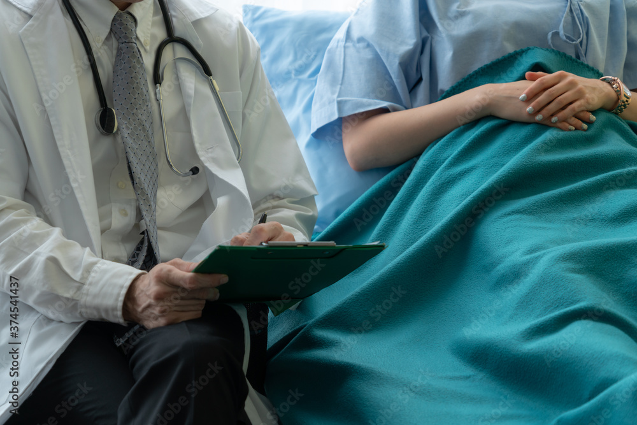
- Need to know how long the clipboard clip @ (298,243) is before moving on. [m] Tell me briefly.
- 0.10 meters.
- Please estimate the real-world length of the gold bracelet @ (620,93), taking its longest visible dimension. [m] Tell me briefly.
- Somewhere around 0.07 meters.
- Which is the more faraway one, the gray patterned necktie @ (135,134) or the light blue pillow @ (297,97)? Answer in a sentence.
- The light blue pillow, it's more distant.
